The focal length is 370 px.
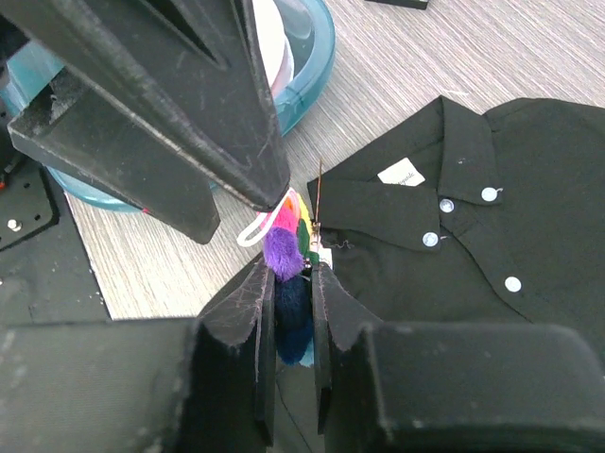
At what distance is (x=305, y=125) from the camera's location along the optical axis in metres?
0.356

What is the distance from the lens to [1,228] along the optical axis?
345 mm

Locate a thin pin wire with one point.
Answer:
[318, 189]

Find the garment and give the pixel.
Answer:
(492, 283)

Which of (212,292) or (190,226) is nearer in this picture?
(190,226)

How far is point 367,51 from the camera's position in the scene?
37.8 centimetres

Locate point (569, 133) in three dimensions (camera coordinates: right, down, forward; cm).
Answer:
(22.7, -7.9, 31.3)

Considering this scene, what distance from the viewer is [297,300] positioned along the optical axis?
126 millimetres

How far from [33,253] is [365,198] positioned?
1.009 feet

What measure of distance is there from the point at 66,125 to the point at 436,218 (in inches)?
10.02

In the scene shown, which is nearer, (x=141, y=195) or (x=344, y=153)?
(x=141, y=195)

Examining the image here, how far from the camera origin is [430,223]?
0.296 metres

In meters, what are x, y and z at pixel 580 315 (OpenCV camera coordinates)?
(0.203, 0.066, 0.268)

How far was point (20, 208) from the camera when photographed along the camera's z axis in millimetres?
350

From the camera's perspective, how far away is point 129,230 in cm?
33.9

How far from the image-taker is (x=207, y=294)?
12.26 inches

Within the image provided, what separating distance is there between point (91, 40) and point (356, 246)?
0.250 m

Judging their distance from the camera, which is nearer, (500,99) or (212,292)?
(212,292)

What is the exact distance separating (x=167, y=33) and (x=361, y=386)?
81 mm
